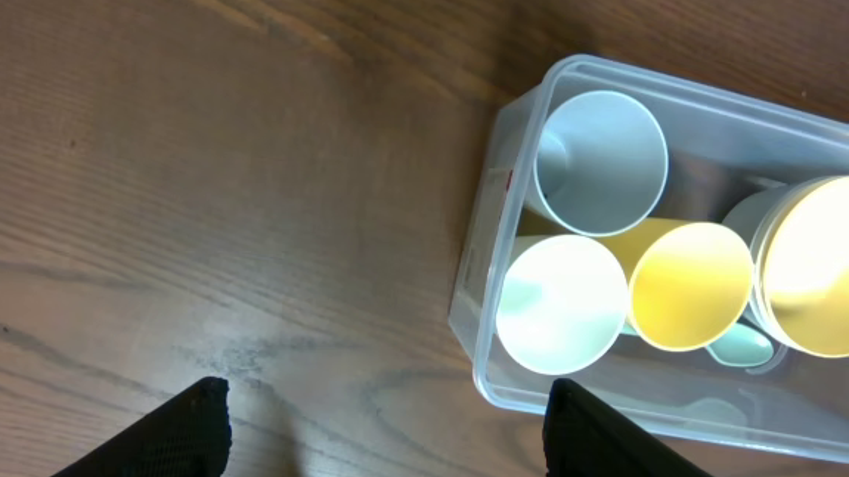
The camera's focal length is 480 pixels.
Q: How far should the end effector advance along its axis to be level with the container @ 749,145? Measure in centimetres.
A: 22.7 centimetres
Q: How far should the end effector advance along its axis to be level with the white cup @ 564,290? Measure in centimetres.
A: 15.2 centimetres
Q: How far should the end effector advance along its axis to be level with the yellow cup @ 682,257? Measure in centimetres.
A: 17.3 centimetres
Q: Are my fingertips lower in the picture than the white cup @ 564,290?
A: Yes
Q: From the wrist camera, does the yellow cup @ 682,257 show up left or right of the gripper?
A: Right
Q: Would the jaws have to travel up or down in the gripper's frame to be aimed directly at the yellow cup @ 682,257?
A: Down
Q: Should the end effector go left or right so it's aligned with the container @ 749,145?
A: Right
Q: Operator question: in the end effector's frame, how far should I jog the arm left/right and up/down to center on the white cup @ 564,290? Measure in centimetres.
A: Right: 10.0 centimetres, then down: 7.1 centimetres
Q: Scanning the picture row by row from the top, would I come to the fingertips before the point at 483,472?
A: Yes
